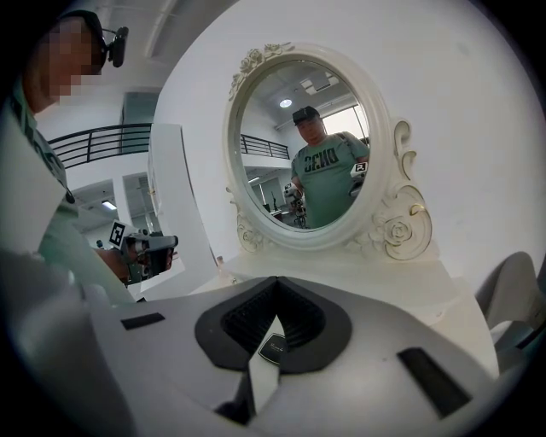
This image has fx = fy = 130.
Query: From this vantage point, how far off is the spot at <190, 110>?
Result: 67.3 centimetres
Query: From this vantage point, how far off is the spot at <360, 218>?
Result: 26.5 centimetres
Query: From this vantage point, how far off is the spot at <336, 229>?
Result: 30.8 centimetres
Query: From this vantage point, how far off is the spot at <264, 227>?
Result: 46.2 centimetres
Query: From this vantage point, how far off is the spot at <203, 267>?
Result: 91.1 centimetres
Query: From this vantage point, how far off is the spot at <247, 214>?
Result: 49.7 centimetres
